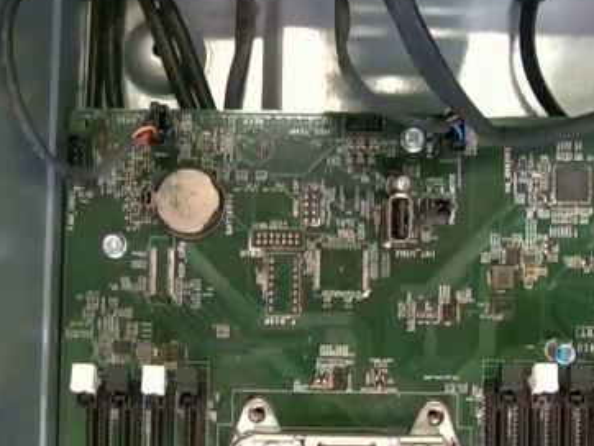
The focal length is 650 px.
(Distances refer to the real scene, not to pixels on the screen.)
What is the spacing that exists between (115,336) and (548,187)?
14.8cm

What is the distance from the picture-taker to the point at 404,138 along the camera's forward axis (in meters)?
0.213

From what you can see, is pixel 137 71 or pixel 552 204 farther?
pixel 137 71

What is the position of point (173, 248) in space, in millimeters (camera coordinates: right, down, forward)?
(-40, 8, 210)

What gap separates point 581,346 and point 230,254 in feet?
0.384

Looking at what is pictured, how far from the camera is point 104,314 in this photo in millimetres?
208

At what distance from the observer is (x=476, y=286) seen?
0.208 metres

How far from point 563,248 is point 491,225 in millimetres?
25

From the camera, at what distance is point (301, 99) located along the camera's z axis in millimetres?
230

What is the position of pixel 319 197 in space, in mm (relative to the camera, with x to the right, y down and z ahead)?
(7, -8, 212)

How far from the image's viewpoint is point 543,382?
0.186 metres

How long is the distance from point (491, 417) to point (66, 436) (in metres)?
0.135

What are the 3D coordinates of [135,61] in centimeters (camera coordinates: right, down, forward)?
(-5.7, -5.6, 23.4)

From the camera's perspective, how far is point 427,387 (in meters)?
0.204

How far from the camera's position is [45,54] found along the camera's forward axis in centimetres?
20.2

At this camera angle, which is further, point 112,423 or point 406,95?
point 406,95

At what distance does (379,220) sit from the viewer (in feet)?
0.691

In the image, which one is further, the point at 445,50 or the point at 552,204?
the point at 445,50

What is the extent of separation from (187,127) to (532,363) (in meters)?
0.132

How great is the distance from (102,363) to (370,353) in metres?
0.086

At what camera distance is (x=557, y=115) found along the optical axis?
0.717ft
